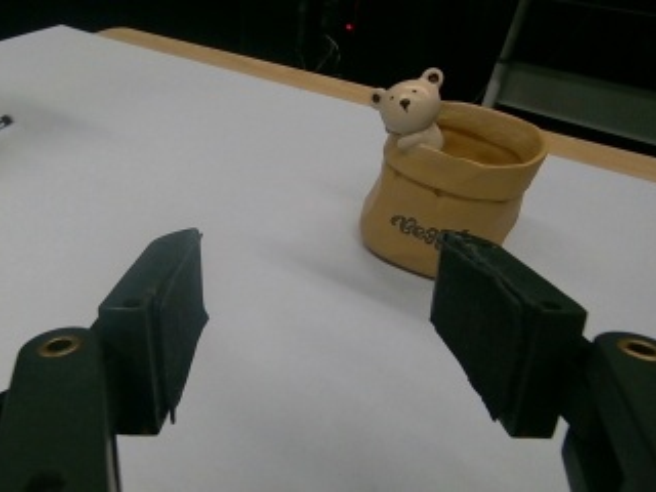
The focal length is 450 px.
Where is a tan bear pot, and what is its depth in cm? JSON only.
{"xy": [452, 189], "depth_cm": 21.2}
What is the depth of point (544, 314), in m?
0.068
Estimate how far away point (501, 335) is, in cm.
7.7
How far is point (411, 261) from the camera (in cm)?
24.8
